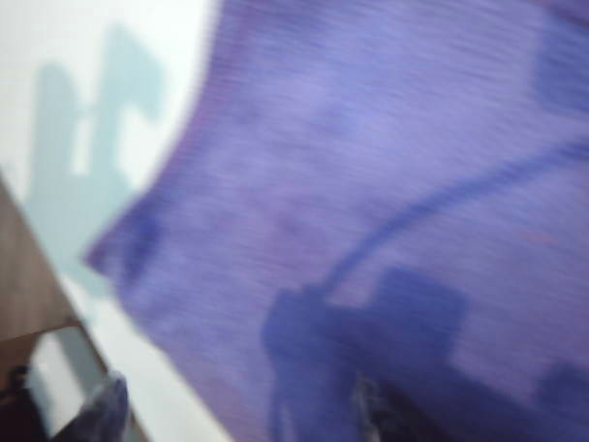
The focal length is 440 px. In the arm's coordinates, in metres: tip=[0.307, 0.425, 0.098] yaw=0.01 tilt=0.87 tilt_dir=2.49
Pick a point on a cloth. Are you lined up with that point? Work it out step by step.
Cloth: at (376, 200)
Where the gripper would land if it went straight down: (348, 335)
Offset right in the picture ≈ 0.007 m
Offset up in the picture ≈ 0.039 m
Picture right, in the arm's axes = (cos(yaw), sin(yaw)) = (cos(0.01), sin(0.01)) = (1.000, 0.010)
Picture up, in the arm's axes = (-sin(yaw), cos(yaw)) = (-0.010, 1.000)
Move = offset right × picture right + offset up × picture up = 0.007 × (1.000, 0.010) + 0.039 × (-0.010, 1.000) = (0.007, 0.039) m
Goal = tip + move = (0.307, 0.425) + (0.007, 0.039) = (0.314, 0.464) m
Length of the move = √(0.007² + 0.039²) = 0.040 m
Lined up (within 0.02 m)? 0.040 ≥ 0.02, so no
